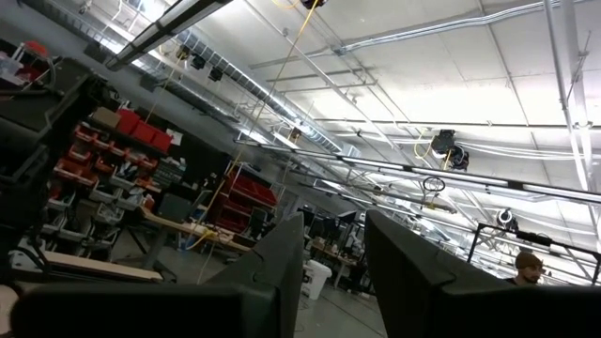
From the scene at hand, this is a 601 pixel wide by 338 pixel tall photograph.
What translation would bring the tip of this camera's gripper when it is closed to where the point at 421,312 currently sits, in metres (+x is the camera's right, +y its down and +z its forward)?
(0.014, 0.011, -0.046)

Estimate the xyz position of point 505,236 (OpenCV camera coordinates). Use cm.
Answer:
(200.7, 64.2, 295.6)

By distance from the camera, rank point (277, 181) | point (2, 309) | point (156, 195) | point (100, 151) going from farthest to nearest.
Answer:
point (277, 181)
point (156, 195)
point (100, 151)
point (2, 309)

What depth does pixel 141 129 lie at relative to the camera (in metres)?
2.174

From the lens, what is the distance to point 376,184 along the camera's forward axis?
18.166 ft

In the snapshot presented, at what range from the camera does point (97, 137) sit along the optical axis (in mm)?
2026

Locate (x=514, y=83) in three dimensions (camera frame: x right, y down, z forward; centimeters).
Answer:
(194.6, -80.6, 274.9)

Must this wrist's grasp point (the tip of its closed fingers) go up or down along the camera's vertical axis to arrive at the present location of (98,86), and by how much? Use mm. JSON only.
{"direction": "up", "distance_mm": 159}

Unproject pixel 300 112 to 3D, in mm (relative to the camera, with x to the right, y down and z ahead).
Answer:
(-17, -969, 5004)

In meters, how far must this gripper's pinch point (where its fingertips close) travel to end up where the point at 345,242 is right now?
5.687

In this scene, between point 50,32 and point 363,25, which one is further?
point 50,32

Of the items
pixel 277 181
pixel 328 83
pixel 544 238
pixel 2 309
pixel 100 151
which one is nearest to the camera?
pixel 2 309

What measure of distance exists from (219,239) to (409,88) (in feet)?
8.668

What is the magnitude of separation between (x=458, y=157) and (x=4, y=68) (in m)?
4.830

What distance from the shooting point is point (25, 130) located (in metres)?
0.343

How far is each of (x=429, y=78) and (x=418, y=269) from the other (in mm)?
3515

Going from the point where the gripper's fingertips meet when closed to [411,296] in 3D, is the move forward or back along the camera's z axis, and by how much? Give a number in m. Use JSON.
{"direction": "back", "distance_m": 0.042}

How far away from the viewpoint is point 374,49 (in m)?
3.105

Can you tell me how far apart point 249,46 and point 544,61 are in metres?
3.103

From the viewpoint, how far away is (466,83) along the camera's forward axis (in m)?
3.005

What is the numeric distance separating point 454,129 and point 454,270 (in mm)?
4314

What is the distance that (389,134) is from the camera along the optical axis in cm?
472.6

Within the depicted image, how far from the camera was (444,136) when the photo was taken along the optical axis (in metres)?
4.075

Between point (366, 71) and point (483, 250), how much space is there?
229.6 centimetres

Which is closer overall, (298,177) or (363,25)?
(363,25)

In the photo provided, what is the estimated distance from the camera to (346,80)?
12.574ft

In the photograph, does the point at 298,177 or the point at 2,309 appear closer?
the point at 2,309
